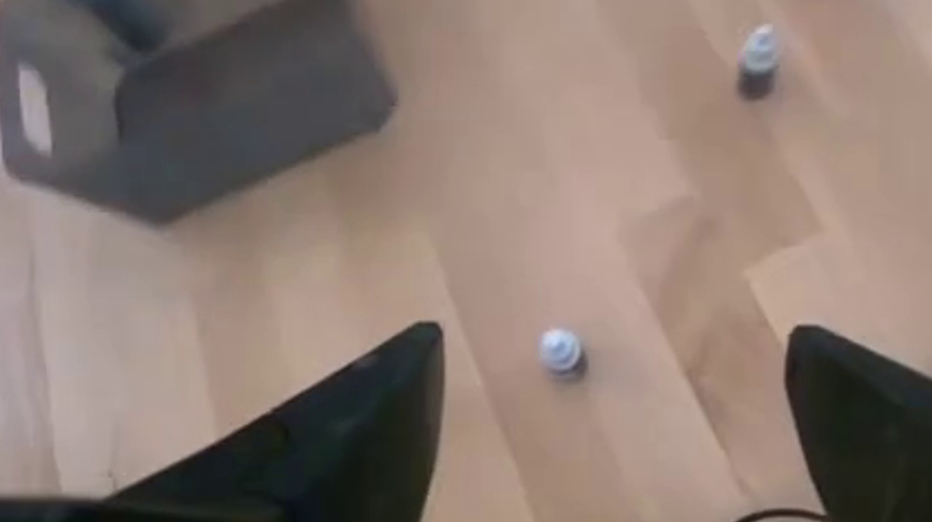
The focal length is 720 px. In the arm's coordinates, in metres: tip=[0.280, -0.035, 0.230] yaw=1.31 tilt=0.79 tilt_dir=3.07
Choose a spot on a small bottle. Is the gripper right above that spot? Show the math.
Small bottle: at (760, 47)
Spot straight below the gripper: (674, 503)
Offset right in the picture ≈ 0.058 m
Offset up in the picture ≈ 0.210 m
Picture right, in the arm's axes = (cos(yaw), sin(yaw)) = (cos(1.31), sin(1.31)) = (0.258, 0.966)
Picture up, in the arm's axes = (-sin(yaw), cos(yaw)) = (-0.966, 0.258)
Move = offset right · picture right + offset up · picture up = 0.058 · (0.258, 0.966) + 0.210 · (-0.966, 0.258) = (-0.188, 0.110) m
Target = tip + move = (0.280, -0.035) + (-0.188, 0.110) = (0.092, 0.075) m
Distance to move = √((-0.188)² + 0.110²) = 0.218 m
Lined up (within 0.02 m)? 0.218 ≥ 0.02, so no
